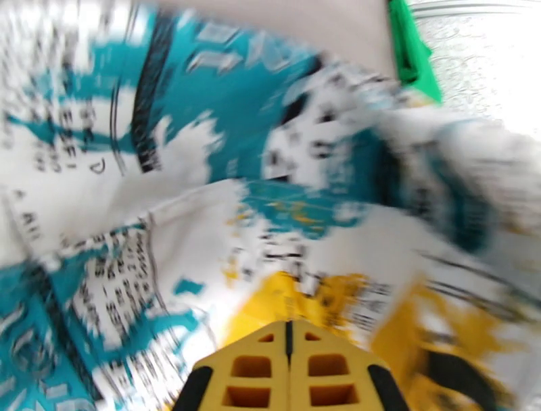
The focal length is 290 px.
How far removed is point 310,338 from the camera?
0.254 feet

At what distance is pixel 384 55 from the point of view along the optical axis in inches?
13.46

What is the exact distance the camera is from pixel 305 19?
0.181 metres

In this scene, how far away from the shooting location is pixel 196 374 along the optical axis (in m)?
0.056

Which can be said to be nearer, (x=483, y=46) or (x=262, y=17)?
(x=262, y=17)

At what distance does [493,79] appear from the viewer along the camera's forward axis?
16.78 inches

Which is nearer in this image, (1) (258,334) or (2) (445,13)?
(1) (258,334)

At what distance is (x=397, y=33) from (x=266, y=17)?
0.312m

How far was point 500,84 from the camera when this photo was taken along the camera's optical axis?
420 millimetres

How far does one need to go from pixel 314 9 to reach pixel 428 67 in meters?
0.320

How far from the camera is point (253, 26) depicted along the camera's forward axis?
13.8 centimetres

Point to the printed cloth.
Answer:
(203, 223)

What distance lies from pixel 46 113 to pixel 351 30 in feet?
0.939

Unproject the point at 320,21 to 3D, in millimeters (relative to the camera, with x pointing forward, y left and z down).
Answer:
(199, -35, -149)

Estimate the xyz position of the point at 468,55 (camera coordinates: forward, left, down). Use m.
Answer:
(0.444, -0.417, -0.321)

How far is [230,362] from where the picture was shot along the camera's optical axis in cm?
6.5

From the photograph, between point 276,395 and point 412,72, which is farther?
point 412,72

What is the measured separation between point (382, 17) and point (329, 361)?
0.466 m
